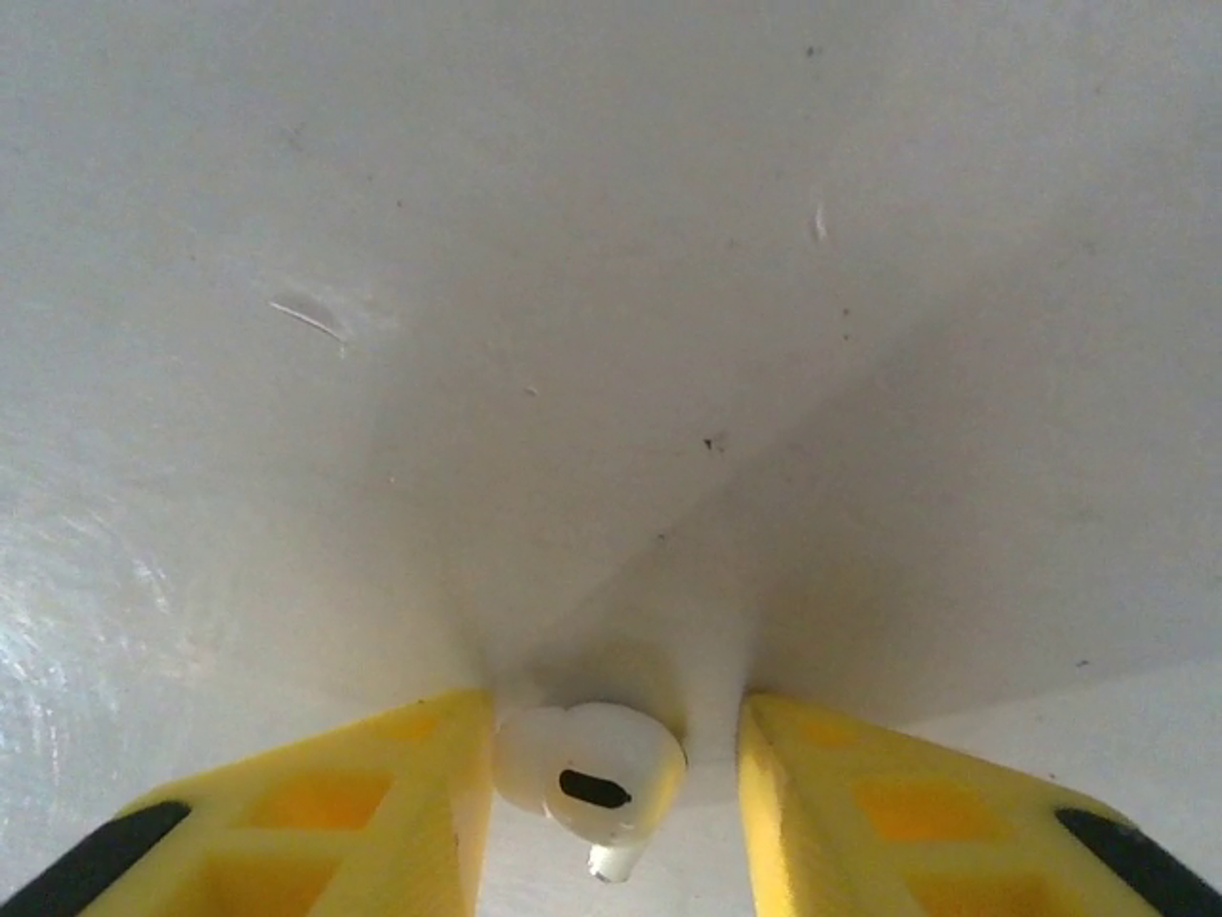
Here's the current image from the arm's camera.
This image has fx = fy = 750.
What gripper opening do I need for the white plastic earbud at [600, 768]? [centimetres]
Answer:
1.4 centimetres.
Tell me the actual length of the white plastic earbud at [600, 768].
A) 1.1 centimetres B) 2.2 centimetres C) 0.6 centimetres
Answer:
B
